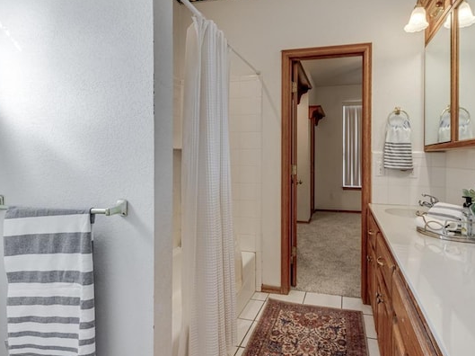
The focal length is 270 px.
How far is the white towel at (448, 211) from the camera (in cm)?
134.8
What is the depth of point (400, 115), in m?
2.168
